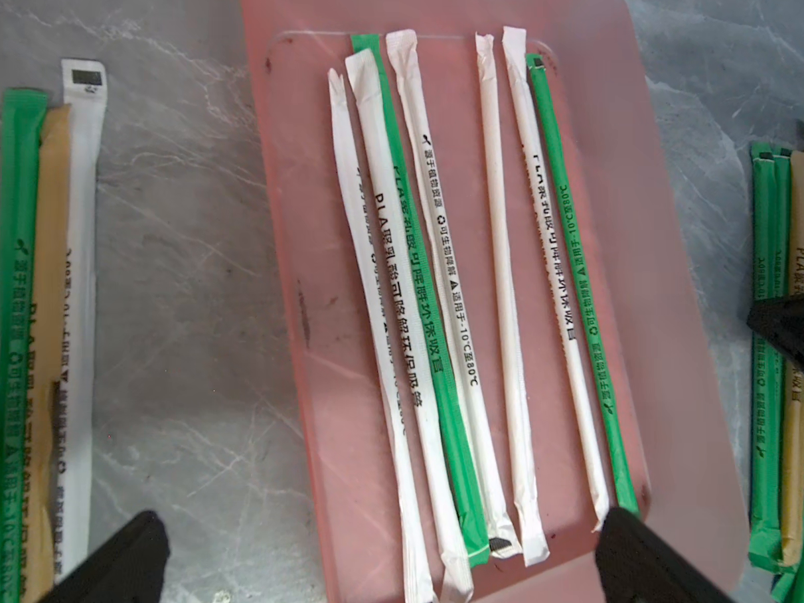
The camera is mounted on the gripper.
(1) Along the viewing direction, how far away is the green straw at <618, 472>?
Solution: 223 millimeters from the camera.
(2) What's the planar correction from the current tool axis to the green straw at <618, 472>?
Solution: It's 116 millimeters to the right and 93 millimeters down.
